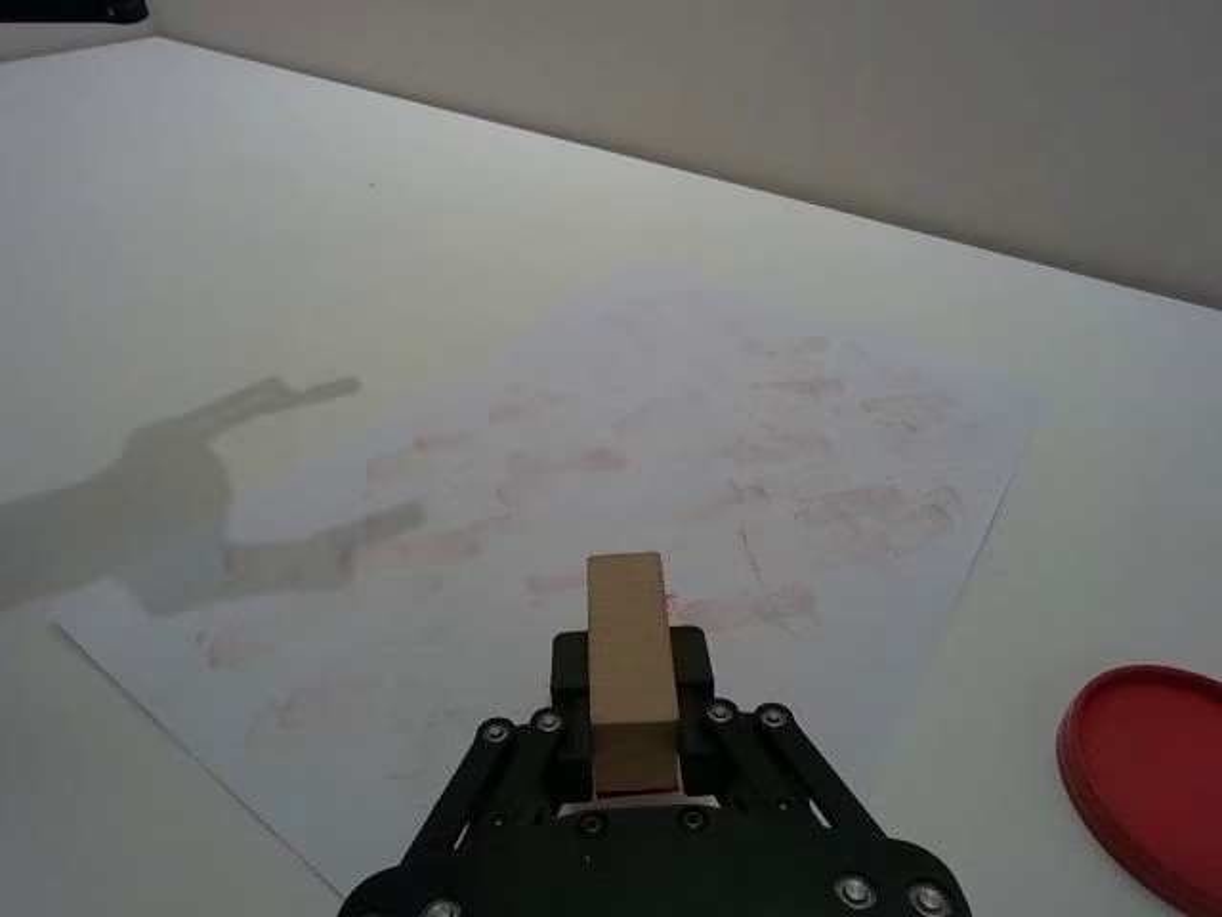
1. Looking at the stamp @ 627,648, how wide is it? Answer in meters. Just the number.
0.018
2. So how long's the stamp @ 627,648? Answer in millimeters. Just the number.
53
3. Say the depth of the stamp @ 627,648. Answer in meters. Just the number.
0.161
